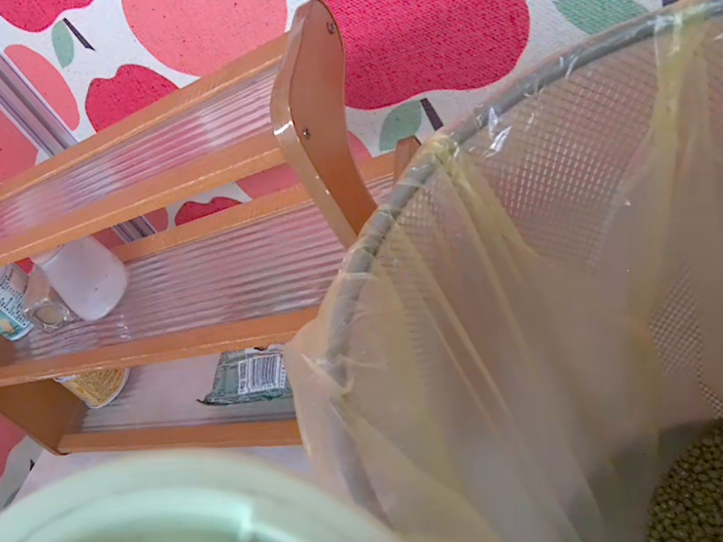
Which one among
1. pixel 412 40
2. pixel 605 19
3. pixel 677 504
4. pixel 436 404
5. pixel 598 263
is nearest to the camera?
pixel 436 404

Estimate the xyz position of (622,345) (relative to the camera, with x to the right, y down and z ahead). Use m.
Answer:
(0.122, 0.036, 0.348)

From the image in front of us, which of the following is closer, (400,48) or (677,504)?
(677,504)

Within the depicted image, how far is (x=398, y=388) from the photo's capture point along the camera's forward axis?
0.795 feet

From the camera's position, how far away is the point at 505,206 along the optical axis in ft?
0.95

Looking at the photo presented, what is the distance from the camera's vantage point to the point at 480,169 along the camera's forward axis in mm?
282

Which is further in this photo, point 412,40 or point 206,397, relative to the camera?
point 206,397

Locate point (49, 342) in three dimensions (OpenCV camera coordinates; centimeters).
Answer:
(-31.5, 6.9, 54.6)

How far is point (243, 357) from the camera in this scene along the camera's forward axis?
0.58m

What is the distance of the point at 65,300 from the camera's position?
0.51 m

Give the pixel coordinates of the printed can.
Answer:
(3, 308)

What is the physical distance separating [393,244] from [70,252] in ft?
1.08

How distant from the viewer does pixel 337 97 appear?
1.103ft

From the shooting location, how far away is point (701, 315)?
346 mm

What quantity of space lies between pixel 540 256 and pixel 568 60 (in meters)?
0.08

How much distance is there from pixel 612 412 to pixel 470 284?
0.13m

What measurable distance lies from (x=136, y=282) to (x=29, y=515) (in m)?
0.51

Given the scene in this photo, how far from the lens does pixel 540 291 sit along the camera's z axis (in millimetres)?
313
